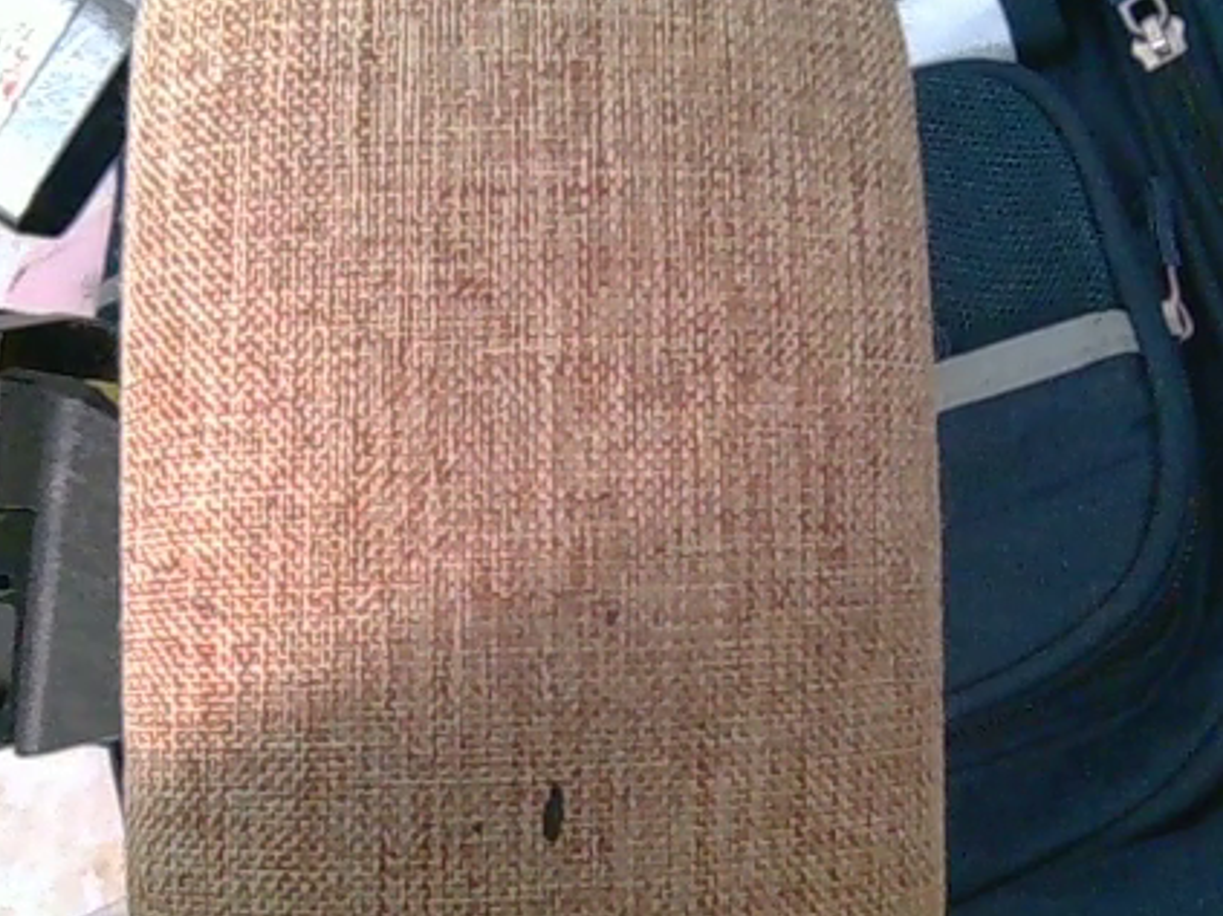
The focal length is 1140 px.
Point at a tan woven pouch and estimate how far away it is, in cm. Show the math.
Location: (536, 449)
Edge pixels: (125, 563), (938, 563)
Size in the image = 938 − 125 = 813 px
Actual size ≈ 5.5 cm
Distance from the camera = focal length × actual size ÷ size in the image = 1140 × 5.5 ÷ 813 = 7.7 cm
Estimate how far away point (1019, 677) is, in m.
0.199
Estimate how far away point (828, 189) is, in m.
0.076
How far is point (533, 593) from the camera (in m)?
0.072
